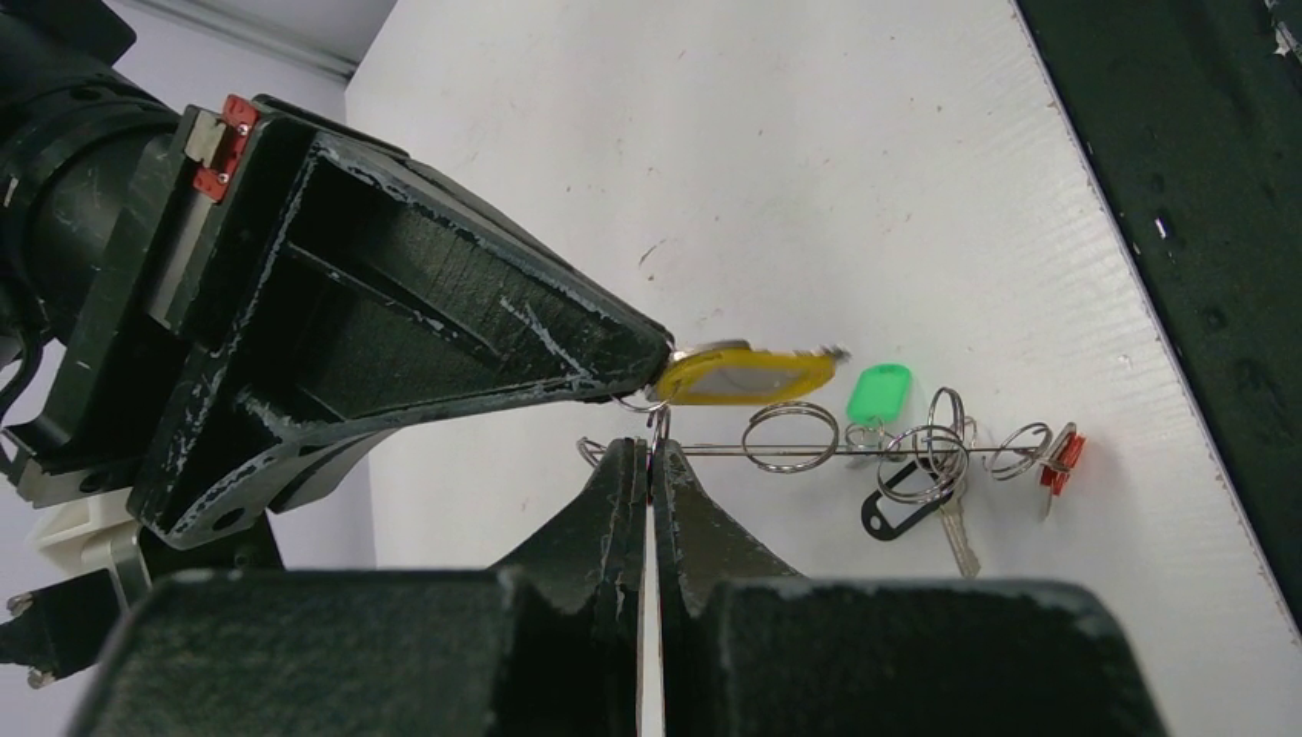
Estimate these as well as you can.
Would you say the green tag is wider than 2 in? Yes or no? No
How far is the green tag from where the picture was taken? Roughly 12.4 in
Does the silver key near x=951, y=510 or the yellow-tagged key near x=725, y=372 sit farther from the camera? The silver key
